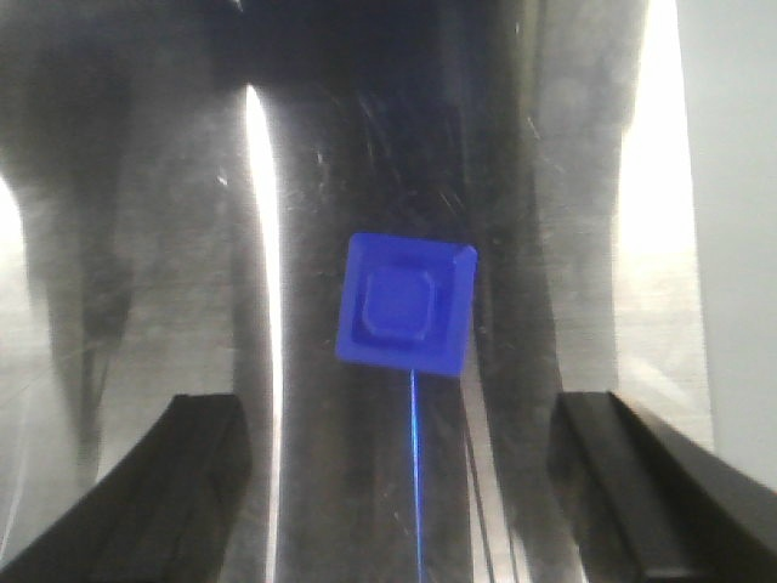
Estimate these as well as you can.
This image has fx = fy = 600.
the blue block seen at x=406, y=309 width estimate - 4.6cm
